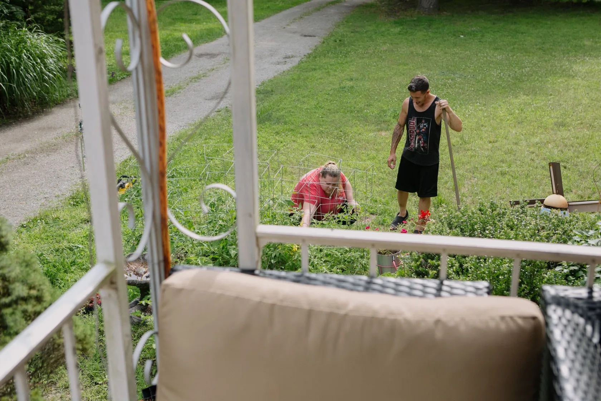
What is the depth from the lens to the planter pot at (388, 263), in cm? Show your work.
Edges: (382, 250), (382, 274)
Real size parallel to the image plane ≈ 13.3 cm
Size in pixels = 274 − 250 = 24 px
Focal length ≈ 560 px
Distance from the camera = focal length × real size ÷ size in pixels = 560 × 13.3 ÷ 24 = 310.3 cm
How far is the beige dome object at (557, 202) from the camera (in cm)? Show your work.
Edges: (543, 201), (568, 205)
Real size parallel to the image plane ≈ 16.6 cm
Size in pixels = √((568 − 543)² + (205 − 201)²) = 25 px
Distance from the camera = focal length × real size ÷ size in pixels = 560 × 16.6 ÷ 25 = 371.8 cm
